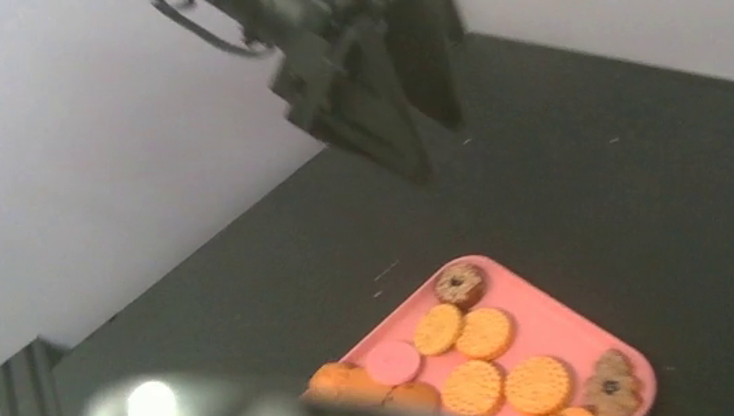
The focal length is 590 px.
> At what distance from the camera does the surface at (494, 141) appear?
About 0.668 m.
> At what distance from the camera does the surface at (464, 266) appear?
About 0.527 m.
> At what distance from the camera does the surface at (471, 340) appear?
About 0.474 m.
